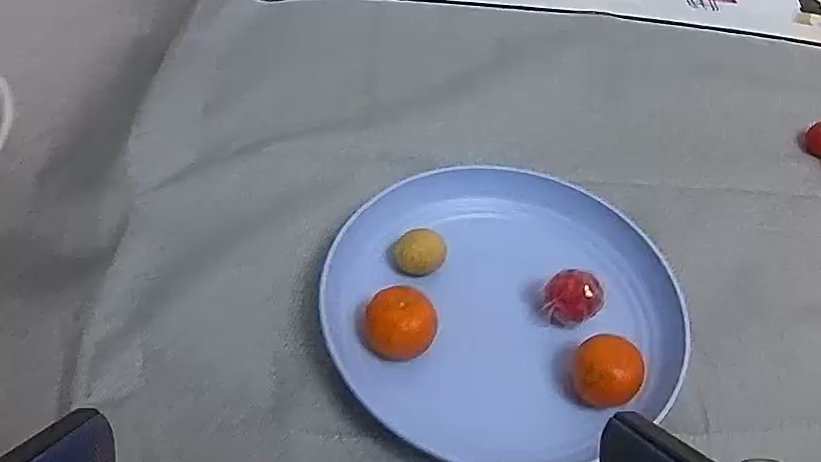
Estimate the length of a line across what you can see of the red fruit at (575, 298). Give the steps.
Physical size ≈ 3.4 cm
Opposite edges: (541, 298), (603, 298)
Apparent size = 603 - 541 = 62 px
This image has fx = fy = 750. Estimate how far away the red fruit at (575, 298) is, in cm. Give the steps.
Distance from the camera = focal length × physical size / apparent size = 750 × 3.4 / 62 = 41.1 cm
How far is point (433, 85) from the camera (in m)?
0.53
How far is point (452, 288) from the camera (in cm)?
40.8
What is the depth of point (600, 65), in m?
0.56
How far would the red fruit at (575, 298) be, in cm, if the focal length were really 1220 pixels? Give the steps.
Distance from the camera = focal length × physical size / apparent size = 1220 × 3.4 / 62 = 66.9 cm
